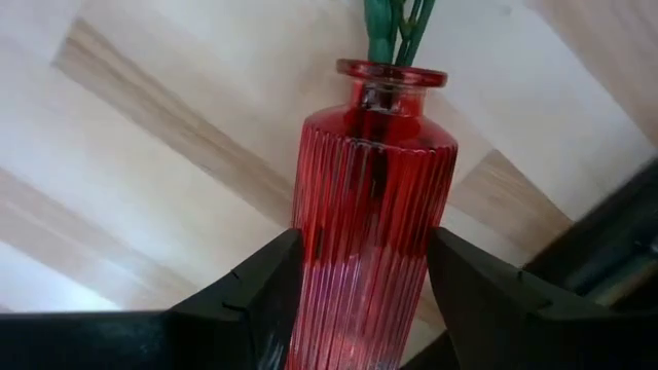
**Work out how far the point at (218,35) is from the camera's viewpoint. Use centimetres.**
Roughly 11.7 centimetres

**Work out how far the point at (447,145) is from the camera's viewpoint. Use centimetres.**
Roughly 9.6 centimetres

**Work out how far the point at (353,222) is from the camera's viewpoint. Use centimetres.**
Roughly 9.6 centimetres

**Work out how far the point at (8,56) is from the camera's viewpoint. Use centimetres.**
Roughly 12.0 centimetres

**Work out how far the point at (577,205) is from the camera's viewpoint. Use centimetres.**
Roughly 14.3 centimetres

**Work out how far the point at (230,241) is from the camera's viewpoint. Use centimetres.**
Roughly 14.9 centimetres

